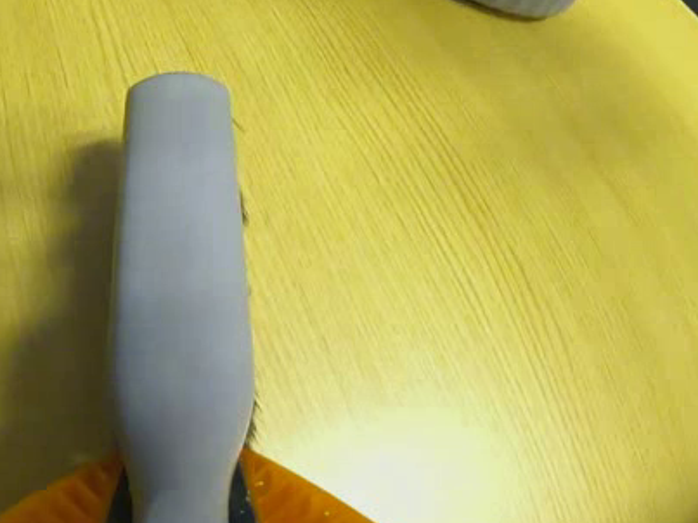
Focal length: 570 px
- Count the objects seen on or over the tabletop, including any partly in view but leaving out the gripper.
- There are two objects, one of them only partly in view at the top edge.
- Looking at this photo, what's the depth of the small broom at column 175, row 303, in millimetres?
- 119 mm.
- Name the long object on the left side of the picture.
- It looks like a small brush, with a smooth grey back and dark bristles peeking out along its side.
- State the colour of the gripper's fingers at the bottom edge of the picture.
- The gripper's fingers are orange.
